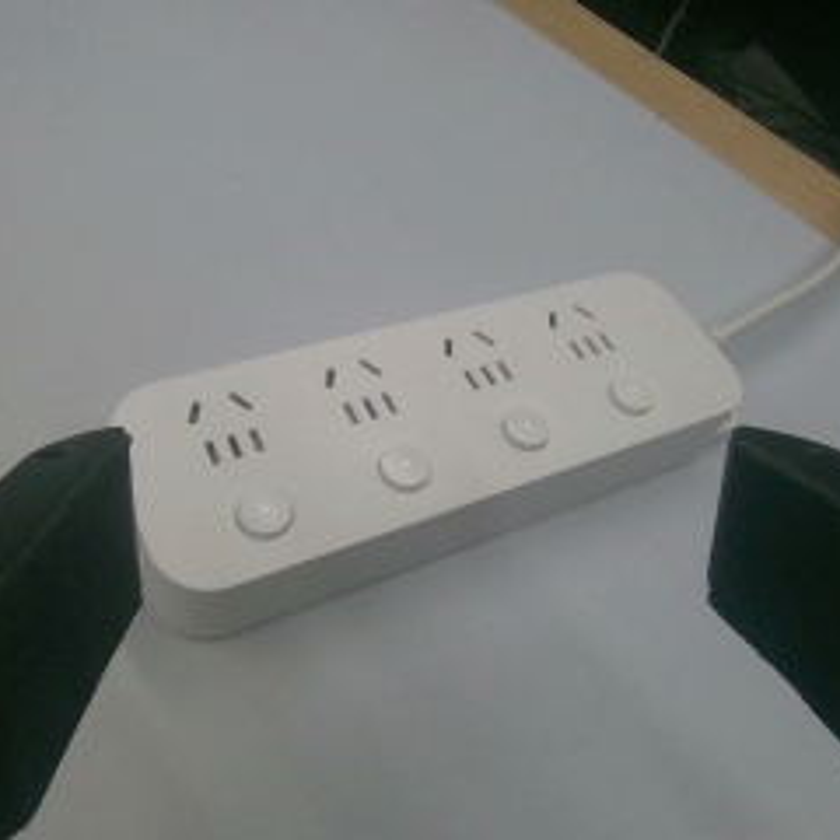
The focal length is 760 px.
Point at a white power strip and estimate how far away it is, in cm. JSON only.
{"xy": [341, 456], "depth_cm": 21.3}
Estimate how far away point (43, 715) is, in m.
0.073
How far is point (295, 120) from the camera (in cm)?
35.7
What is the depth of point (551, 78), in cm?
41.4
